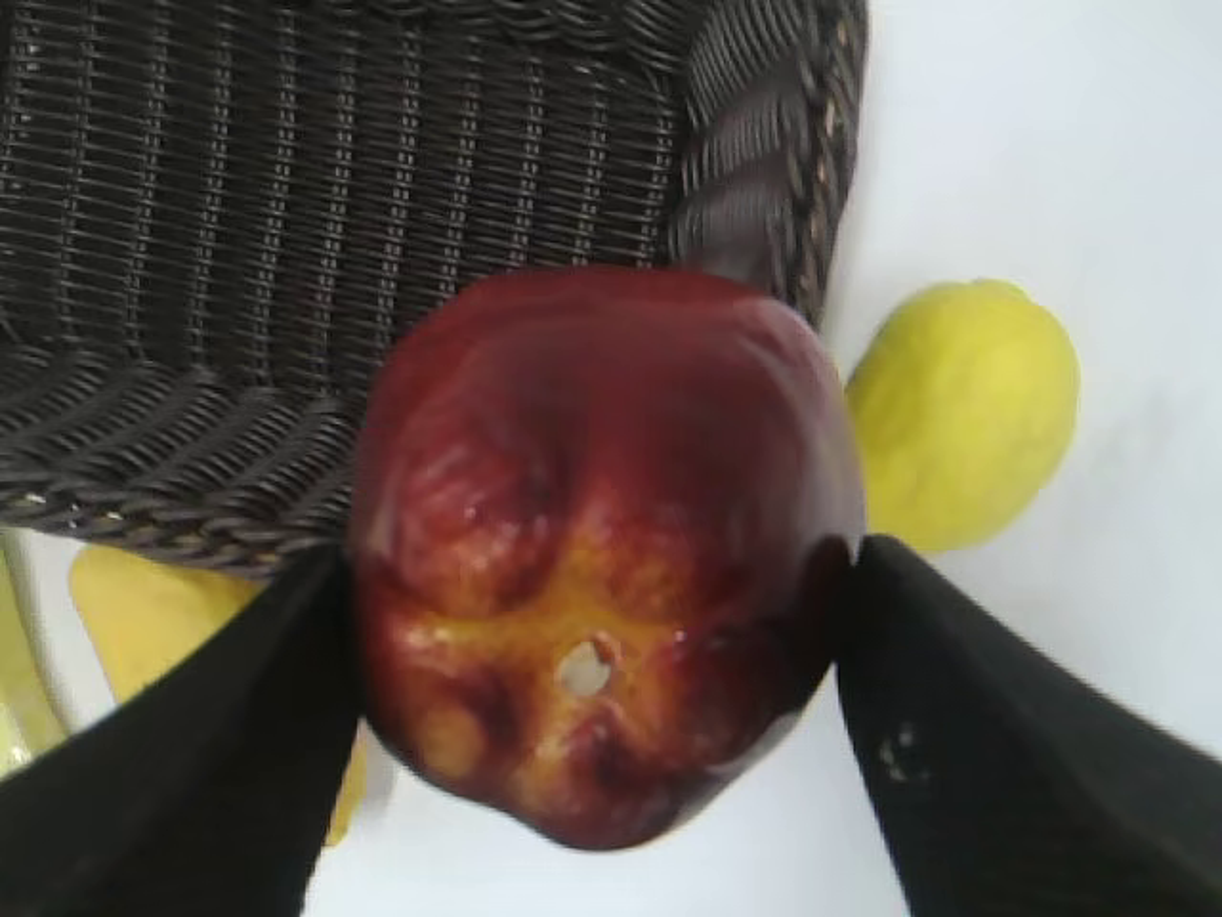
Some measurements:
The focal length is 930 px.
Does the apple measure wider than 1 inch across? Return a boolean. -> true
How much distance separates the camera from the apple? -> 3.6 inches
